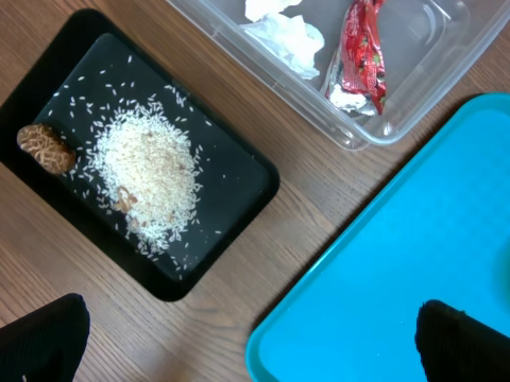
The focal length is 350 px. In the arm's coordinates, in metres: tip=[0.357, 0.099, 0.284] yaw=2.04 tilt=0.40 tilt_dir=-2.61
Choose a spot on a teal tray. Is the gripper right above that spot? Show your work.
Teal tray: pixel (490, 192)
Where the gripper would land: (259, 207)
Offset right in the picture ≈ 0.250 m
Offset up in the picture ≈ 0.020 m
Picture right, in the arm's axes = (cos(yaw), sin(yaw)) = (cos(2.04), sin(2.04)) = (-0.452, 0.892)
Picture up, in the arm's axes = (-sin(yaw), cos(yaw)) = (-0.892, -0.452)
Move = offset right · picture right + offset up · picture up = 0.250 · (-0.452, 0.892) + 0.020 · (-0.892, -0.452) = (-0.131, 0.214) m
Goal = tip + move = (0.357, 0.099) + (-0.131, 0.214) = (0.226, 0.313) m
Distance to move = √((-0.131)² + 0.214²) = 0.251 m
Lined up (within 0.02 m)? 0.251 ≥ 0.02, so no
